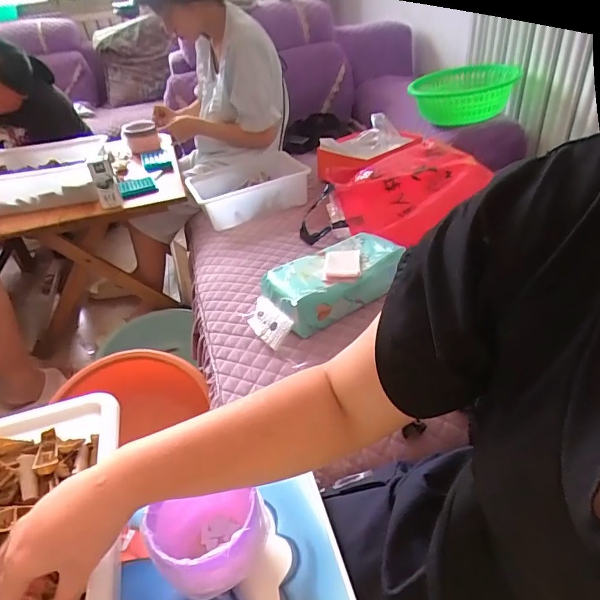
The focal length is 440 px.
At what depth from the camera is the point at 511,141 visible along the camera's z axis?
1485mm

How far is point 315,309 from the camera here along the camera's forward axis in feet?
2.68

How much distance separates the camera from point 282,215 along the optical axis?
130.5cm

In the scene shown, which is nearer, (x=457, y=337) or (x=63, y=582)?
(x=457, y=337)

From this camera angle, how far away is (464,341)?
28.2cm

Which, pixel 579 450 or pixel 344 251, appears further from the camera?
pixel 344 251

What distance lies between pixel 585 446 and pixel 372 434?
0.21m

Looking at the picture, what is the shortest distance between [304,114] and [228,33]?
566 mm

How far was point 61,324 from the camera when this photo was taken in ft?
5.06

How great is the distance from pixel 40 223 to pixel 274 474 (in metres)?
1.12

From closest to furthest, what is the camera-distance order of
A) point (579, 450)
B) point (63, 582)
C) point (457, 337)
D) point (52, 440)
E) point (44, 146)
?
point (579, 450)
point (457, 337)
point (63, 582)
point (52, 440)
point (44, 146)

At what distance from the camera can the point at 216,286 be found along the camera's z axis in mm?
1053

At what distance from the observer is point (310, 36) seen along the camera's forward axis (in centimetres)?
247.0

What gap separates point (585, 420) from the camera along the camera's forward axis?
0.22m

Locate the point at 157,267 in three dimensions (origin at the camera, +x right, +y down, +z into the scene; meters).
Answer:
(-0.565, -0.131, 1.748)

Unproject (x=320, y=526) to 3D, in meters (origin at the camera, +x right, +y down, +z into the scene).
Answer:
(0.022, 0.251, 0.487)

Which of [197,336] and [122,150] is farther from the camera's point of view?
[122,150]

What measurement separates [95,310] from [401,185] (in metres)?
1.22

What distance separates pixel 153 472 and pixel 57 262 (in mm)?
1726

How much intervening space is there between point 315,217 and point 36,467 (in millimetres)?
919

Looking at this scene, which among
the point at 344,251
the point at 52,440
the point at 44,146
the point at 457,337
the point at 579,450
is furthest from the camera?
the point at 44,146

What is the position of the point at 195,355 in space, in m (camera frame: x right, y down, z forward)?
(-0.243, 0.128, 1.028)

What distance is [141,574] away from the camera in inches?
18.23
